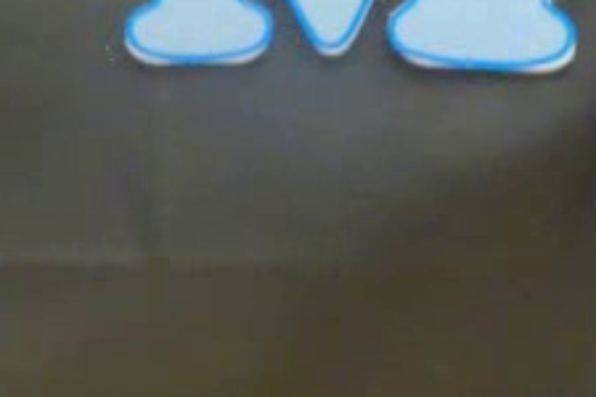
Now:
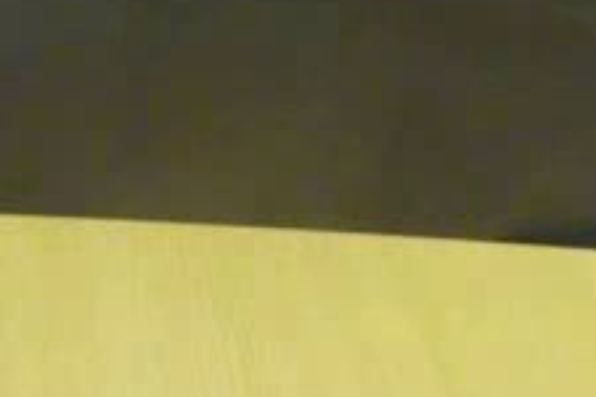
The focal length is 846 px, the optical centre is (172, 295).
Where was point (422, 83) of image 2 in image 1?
[377, 329]
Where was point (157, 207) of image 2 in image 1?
out of view
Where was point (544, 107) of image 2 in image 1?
[479, 330]
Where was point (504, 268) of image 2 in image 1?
out of view
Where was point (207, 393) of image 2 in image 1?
out of view
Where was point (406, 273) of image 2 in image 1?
out of view
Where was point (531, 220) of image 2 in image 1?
out of view
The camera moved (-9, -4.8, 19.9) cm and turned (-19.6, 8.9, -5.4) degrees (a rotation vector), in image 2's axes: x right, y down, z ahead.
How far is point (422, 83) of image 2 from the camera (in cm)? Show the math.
Same point in image 1: (377, 329)
Lens distortion: too large to triangulate
Depth by eye ≈ 52.4 cm
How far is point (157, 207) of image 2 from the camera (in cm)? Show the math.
Same point in image 1: out of view, so can't triangulate
Depth by eye ≈ 56.9 cm
